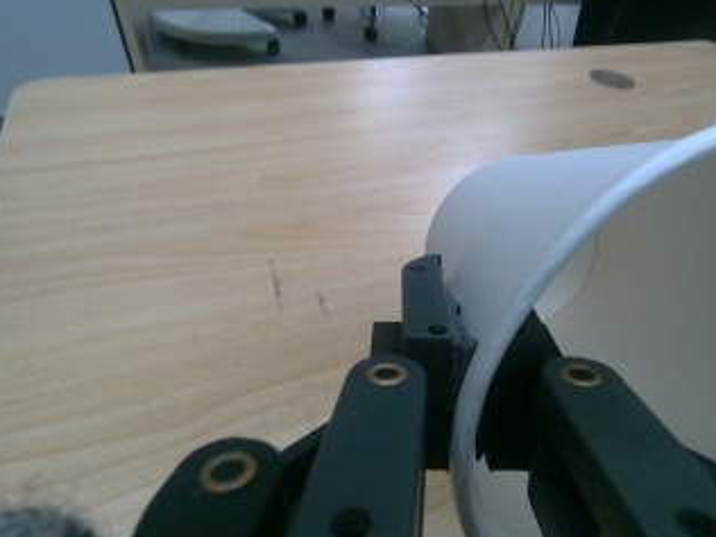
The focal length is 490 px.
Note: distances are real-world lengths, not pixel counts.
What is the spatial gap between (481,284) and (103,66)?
5.207 ft

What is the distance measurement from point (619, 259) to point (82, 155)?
1.124 feet

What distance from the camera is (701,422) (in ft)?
0.493

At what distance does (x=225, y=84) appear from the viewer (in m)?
0.439

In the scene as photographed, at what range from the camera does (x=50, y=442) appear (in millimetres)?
203

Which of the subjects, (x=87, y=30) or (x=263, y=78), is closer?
(x=263, y=78)

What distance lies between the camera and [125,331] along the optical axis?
24.4cm

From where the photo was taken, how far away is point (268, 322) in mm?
250

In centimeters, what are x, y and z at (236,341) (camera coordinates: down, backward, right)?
(3.5, -24.2, -5.7)

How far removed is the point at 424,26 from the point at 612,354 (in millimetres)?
2341

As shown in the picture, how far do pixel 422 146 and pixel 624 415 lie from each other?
13.43 inches

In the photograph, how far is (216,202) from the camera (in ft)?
1.048

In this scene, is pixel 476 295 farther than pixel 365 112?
No

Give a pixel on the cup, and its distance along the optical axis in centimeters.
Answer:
(714,293), 14.2 centimeters

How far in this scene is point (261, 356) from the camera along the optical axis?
236 millimetres

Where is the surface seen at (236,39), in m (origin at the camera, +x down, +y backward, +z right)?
(-0.845, -1.858, -0.443)

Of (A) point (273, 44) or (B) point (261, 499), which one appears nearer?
(B) point (261, 499)

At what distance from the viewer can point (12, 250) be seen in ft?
0.922
